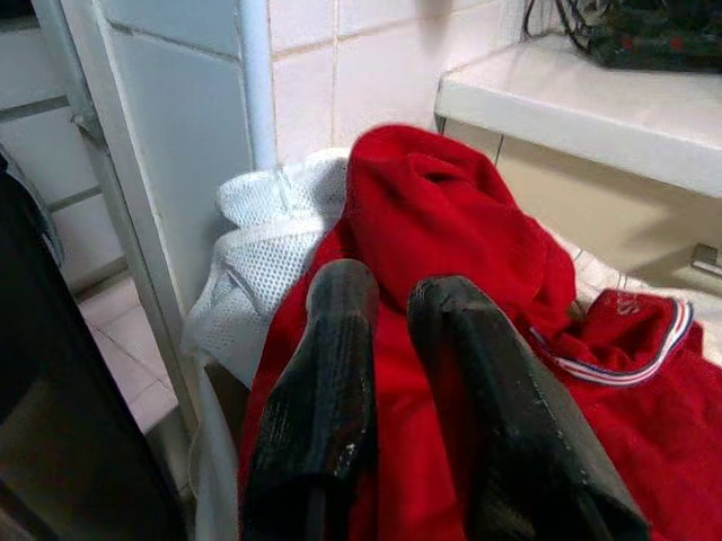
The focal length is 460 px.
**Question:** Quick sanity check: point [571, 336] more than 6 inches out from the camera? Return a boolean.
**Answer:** True

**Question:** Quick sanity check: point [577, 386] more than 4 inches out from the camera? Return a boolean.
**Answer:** True

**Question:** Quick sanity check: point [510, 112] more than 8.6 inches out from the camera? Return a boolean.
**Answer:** True

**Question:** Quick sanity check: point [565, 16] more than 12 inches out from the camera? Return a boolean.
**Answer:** True

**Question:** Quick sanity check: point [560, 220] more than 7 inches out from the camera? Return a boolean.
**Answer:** True

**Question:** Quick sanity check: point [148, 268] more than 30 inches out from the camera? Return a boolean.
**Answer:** False

